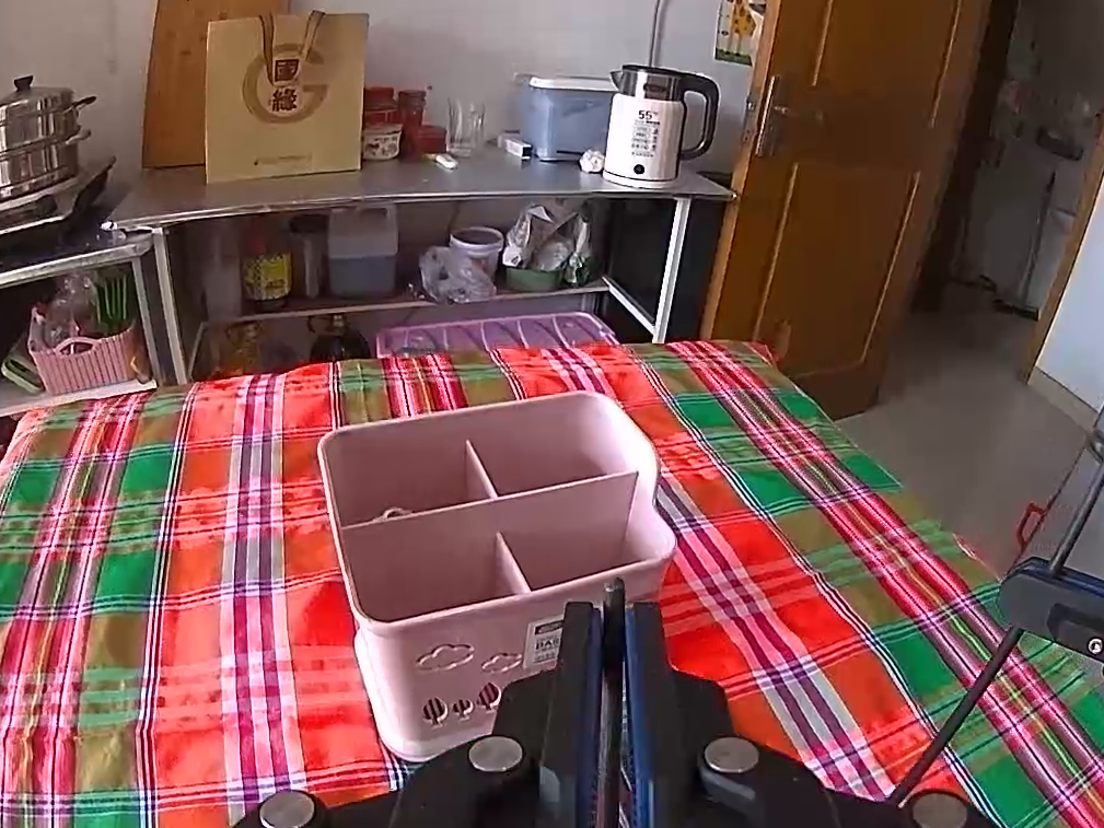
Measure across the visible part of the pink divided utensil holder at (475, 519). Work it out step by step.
Real size ≈ 15.1 cm
Opposite edges: (350, 600), (673, 536)
Size in pixels = √((673 - 350)² + (600 - 536)²) = 329 px
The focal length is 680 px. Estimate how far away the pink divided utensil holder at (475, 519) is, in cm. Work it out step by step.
Distance from the camera = focal length × real size / size in pixels = 680 × 15.1 / 329 = 31.2 cm
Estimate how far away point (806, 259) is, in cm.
154.9
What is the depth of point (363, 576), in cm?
27.9
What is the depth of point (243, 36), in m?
0.881
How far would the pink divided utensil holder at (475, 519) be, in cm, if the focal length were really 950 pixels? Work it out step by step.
Distance from the camera = focal length × real size / size in pixels = 950 × 15.1 / 329 = 43.6 cm
